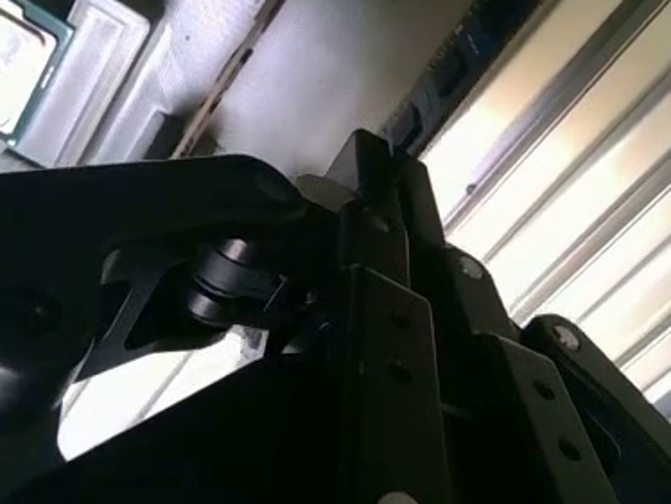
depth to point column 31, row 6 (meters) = 0.16
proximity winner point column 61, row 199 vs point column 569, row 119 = point column 61, row 199
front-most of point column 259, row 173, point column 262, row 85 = point column 259, row 173
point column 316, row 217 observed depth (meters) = 0.11
